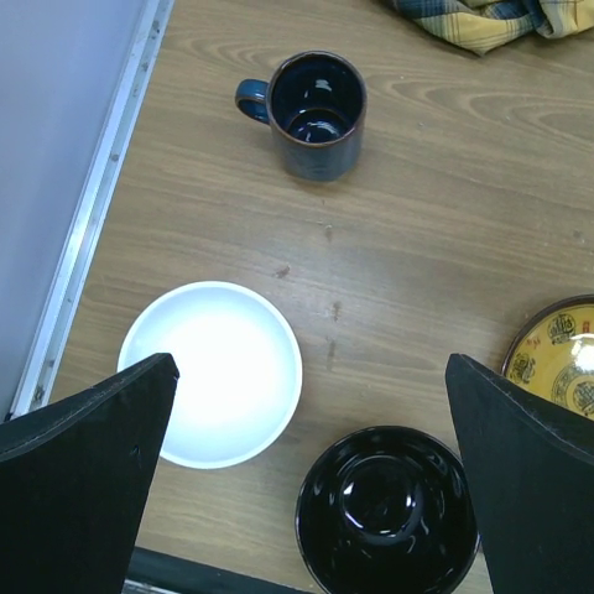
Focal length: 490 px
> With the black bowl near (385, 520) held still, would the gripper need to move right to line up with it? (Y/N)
Y
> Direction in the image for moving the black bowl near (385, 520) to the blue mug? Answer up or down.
up
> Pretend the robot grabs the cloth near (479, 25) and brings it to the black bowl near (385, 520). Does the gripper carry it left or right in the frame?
left
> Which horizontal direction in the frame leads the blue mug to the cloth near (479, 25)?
right
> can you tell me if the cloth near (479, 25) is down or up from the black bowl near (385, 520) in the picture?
up
